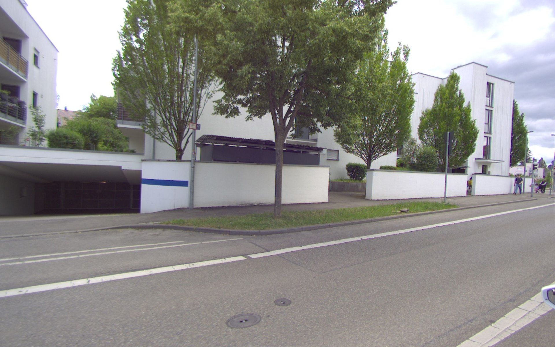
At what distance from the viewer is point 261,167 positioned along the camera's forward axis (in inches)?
461

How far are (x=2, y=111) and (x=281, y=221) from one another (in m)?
20.5

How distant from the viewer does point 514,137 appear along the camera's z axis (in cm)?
3430

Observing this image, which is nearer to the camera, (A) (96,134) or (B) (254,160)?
(B) (254,160)

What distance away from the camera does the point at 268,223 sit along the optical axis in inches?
310

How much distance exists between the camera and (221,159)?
10891 mm

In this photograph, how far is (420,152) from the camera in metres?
23.4

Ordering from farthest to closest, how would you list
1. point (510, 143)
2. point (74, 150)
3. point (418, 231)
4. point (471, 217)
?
point (510, 143) → point (74, 150) → point (471, 217) → point (418, 231)

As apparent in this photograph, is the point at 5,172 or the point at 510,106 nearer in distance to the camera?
the point at 5,172

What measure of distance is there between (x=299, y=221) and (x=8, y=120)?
62.0 ft

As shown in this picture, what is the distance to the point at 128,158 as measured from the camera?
14.0 meters

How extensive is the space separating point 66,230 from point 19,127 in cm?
1706

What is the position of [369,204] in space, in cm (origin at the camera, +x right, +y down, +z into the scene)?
(398, 124, 1263)

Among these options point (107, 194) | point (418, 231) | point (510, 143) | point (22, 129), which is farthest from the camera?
point (510, 143)

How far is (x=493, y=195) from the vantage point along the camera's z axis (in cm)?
2129

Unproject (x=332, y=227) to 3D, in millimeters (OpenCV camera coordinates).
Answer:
(1494, 1404, 7979)

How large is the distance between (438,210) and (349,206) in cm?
390

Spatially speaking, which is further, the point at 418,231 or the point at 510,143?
the point at 510,143

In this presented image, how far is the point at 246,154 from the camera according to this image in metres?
11.7

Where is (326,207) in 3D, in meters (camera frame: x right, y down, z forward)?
(1.85, 1.21, 11.32)

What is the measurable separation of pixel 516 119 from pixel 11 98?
47.9m

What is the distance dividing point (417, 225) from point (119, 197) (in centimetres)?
2389

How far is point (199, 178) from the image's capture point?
34.0ft
